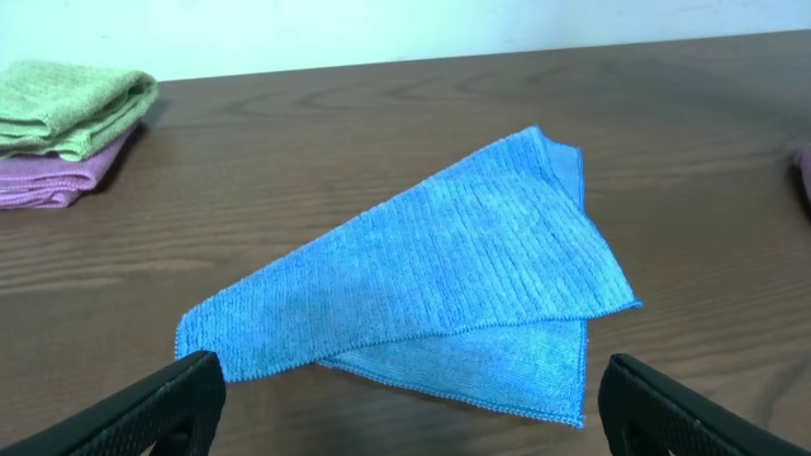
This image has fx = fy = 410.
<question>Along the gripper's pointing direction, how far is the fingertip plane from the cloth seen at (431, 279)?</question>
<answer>0.180 m from the fingertips.</answer>
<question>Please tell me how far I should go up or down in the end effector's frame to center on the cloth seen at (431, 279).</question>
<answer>Go 0.091 m down.</answer>
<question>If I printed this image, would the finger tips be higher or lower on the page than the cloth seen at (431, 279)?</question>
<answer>The finger tips are lower in the image.</answer>
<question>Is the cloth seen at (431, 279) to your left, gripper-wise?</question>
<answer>no</answer>
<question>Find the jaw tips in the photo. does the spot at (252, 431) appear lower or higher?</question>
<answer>The spot at (252, 431) is lower in the photo.</answer>
